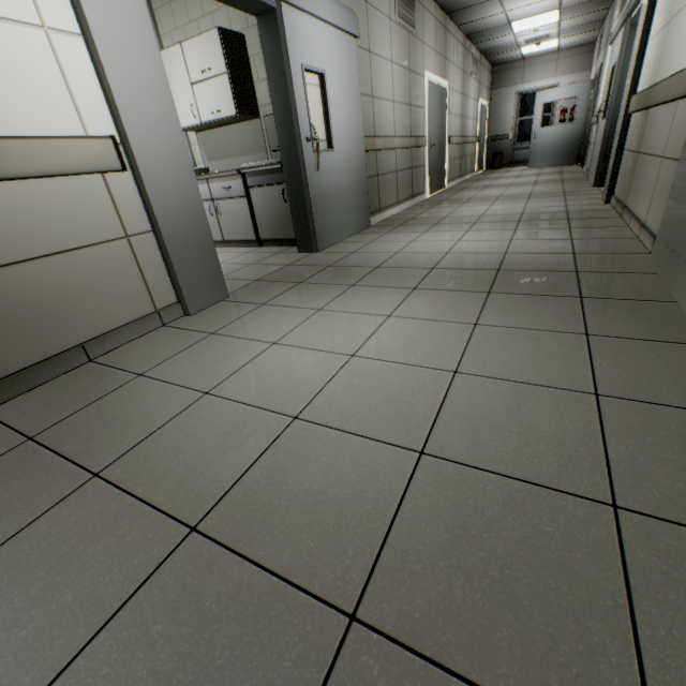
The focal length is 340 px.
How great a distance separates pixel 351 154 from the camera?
423cm

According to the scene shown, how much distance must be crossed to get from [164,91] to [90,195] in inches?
32.5

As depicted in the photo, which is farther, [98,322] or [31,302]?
[98,322]

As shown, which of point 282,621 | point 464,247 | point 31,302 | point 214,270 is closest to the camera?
point 282,621

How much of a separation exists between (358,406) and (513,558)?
699mm

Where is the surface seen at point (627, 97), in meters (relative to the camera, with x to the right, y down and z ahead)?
(3.25, -2.81, 3.92)

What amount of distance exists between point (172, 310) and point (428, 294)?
181cm

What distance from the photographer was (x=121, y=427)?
55.9 inches

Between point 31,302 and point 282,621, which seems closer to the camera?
point 282,621

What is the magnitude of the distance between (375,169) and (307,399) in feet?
15.2

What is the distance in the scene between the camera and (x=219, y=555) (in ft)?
2.90

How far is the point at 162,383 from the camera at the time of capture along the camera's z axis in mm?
1700

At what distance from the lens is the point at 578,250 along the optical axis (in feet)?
9.27

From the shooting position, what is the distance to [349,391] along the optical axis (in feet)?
4.76

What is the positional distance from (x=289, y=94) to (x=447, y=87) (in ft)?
20.5

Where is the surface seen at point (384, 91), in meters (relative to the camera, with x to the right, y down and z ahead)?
(0.60, -3.66, 5.00)

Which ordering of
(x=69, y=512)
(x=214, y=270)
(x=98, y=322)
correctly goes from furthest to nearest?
(x=214, y=270), (x=98, y=322), (x=69, y=512)

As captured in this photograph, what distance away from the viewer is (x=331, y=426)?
4.17 ft

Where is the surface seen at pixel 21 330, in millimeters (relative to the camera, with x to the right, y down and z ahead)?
(-1636, -63, 1748)

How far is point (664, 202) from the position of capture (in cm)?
246

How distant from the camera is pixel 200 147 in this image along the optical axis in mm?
4957

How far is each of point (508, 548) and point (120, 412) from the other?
1.56m

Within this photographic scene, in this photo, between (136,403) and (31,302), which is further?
(31,302)
